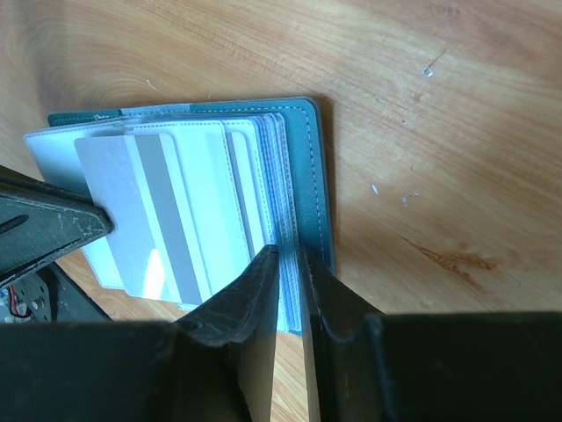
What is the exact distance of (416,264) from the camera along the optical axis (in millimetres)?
128

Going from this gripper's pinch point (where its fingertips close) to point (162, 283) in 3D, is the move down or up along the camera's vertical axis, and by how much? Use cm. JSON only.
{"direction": "down", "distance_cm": 1.9}

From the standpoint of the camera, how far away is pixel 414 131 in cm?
11.3

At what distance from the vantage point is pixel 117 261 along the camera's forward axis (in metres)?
0.199

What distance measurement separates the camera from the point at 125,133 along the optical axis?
0.526ft

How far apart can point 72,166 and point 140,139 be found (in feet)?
0.171

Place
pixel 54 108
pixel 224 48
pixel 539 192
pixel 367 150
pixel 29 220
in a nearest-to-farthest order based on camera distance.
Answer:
pixel 539 192 < pixel 367 150 < pixel 224 48 < pixel 29 220 < pixel 54 108

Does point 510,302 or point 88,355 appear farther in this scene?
point 510,302

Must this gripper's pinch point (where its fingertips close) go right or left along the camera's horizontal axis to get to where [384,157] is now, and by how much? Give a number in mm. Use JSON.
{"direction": "right", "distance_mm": 35}

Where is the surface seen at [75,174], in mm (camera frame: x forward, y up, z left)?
(187, 18, 101)

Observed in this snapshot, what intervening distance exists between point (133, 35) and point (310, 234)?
0.401ft

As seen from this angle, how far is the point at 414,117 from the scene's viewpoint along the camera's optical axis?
11.2 centimetres

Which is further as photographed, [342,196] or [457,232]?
[342,196]

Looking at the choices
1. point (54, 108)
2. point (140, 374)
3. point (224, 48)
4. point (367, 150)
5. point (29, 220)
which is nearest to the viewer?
point (140, 374)

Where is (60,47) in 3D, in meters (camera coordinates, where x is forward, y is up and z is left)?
(0.212, 0.091, 0.123)

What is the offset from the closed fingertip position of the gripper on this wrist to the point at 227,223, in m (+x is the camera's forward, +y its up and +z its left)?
(0.005, 0.012, 0.020)

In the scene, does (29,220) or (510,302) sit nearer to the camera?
(510,302)

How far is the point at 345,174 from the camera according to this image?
0.435 ft

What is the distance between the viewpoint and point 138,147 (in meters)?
0.159

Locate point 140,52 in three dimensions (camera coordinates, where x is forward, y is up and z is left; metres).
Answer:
(0.174, 0.073, 0.064)

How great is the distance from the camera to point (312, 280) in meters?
0.102

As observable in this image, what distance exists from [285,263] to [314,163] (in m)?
0.043

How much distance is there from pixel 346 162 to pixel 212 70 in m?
0.067

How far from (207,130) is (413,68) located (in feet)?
0.244

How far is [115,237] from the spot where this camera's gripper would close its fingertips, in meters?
0.091

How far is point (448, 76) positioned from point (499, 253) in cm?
5.4

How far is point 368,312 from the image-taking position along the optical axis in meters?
0.081
